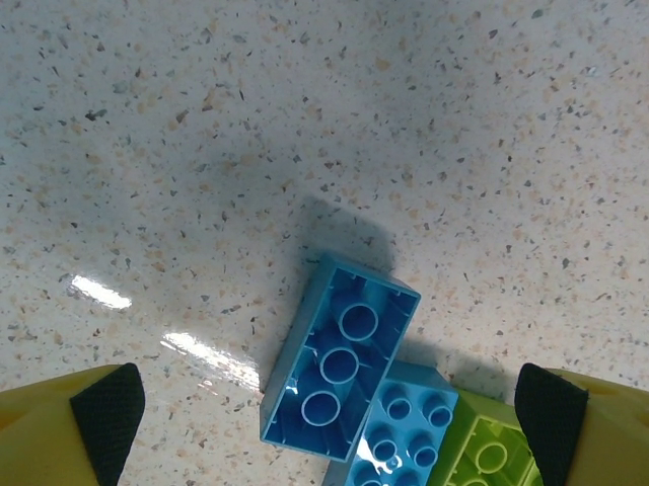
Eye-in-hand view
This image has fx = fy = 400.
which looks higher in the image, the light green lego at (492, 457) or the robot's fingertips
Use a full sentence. The robot's fingertips are higher in the image.
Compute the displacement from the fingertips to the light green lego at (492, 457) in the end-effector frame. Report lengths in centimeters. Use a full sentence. Along the gripper's own axes, the light green lego at (492, 457) is offset from the fingertips by 6.2 cm to the right, 6.8 cm down and 2.9 cm forward.
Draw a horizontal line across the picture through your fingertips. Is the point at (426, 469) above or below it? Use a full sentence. In the picture, the point at (426, 469) is below the fingertips.
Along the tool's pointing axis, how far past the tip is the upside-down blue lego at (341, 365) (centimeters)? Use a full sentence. Only counting the approach direction, the upside-down blue lego at (341, 365) is forward of the fingertip plane by 3.3 cm.
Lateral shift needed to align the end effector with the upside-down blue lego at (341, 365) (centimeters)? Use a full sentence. The left-right offset of the upside-down blue lego at (341, 365) with respect to the end effector is 0.4 cm to the right.
